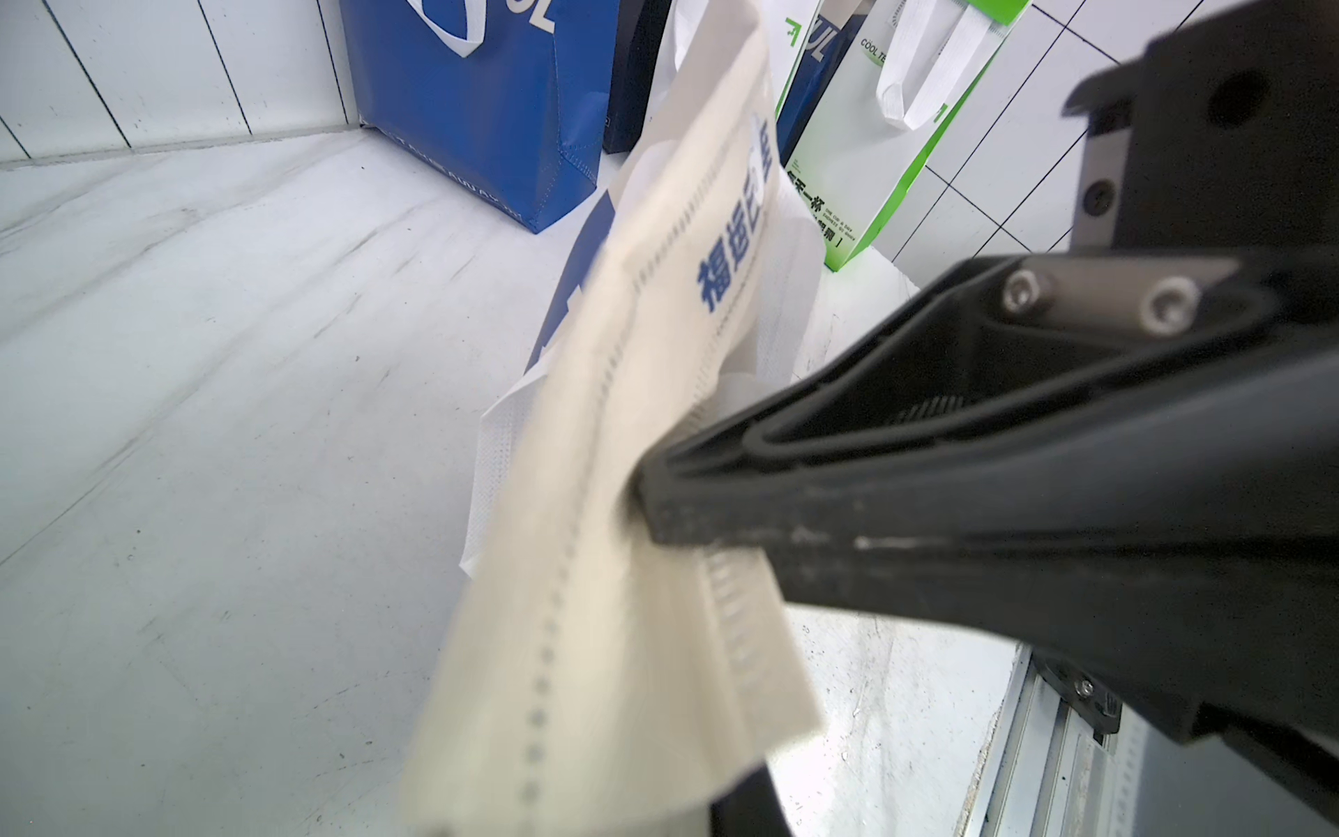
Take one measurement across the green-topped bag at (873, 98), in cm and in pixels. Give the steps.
Actual span ≈ 12.3 cm
Opposite edges: (834, 73), (938, 139)
Span in pixels = √((938 − 834)² + (139 − 73)²) = 123 px
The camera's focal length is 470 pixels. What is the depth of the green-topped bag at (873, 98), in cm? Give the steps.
Depth = focal length × actual span ÷ span in pixels = 470 × 12.3 ÷ 123 = 47.0 cm
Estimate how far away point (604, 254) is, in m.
0.071
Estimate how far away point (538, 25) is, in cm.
32.0
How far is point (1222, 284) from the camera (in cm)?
5.4
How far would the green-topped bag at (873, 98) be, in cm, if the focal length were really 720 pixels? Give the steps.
Depth = focal length × actual span ÷ span in pixels = 720 × 12.3 ÷ 123 = 72.0 cm
